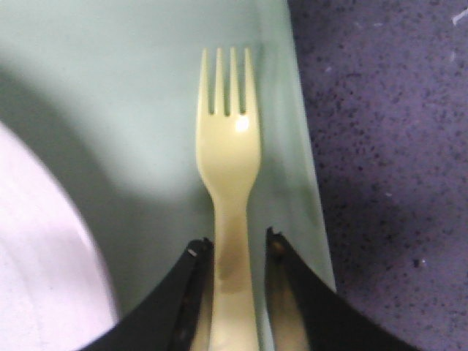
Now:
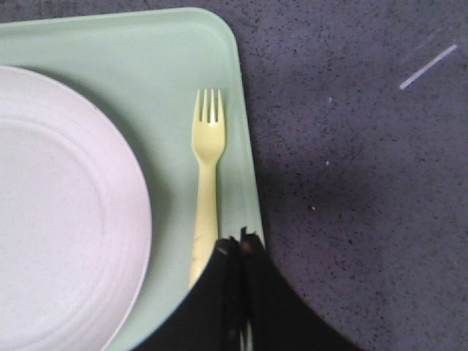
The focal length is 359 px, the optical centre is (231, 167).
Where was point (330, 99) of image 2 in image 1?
[453, 54]
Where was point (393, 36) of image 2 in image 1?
out of view
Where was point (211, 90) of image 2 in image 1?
[230, 49]
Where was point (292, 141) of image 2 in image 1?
[384, 141]
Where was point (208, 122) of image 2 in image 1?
[227, 115]
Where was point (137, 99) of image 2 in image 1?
[82, 75]
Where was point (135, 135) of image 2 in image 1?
[85, 148]
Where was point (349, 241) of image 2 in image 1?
out of view
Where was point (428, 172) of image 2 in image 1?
out of view
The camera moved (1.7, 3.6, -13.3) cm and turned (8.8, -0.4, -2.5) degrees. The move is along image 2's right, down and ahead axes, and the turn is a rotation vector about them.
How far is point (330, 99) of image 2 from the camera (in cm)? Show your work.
Same point in image 1: (453, 54)
Lens distortion: small
Corrected for the turn = (453, 54) rotated by (-8.8, 0.4, 2.5) degrees = (452, 121)
Parallax in x = 452 - 330 = 122 px
Pixels from centre = 452 - 231 = 221 px
Depth = (focal length * move right - pixels from centre * move ahead) / parallax = (359 * 1.7 - 221 * (-13.3)) / 122 = (610.3 - (-2939.3)) / 122 = 3549.6 / 122 = 29.1 cm
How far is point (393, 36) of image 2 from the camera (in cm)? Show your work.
Same point in image 1: out of view, so can't triangulate
Estimated depth ~ 30.4 cm
